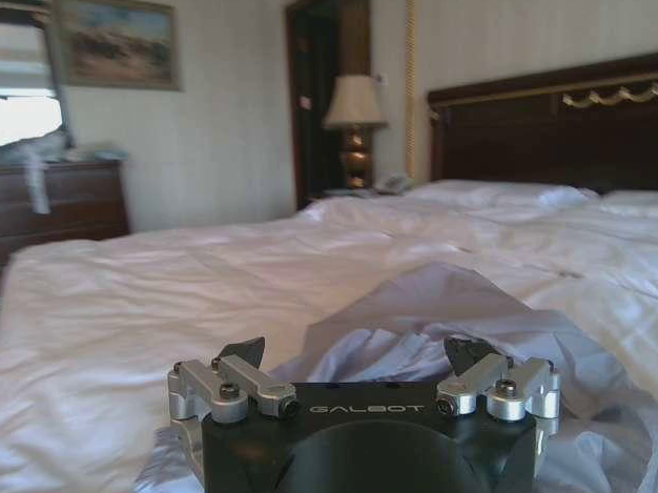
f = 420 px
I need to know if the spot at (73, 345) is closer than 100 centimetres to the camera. yes
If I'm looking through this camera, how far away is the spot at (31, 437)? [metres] 0.455 metres
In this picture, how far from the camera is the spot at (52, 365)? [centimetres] 59.1 centimetres
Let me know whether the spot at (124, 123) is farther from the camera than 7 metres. no
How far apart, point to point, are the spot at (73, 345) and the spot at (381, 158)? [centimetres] 257.8 centimetres
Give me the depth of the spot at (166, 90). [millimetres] 3286 millimetres
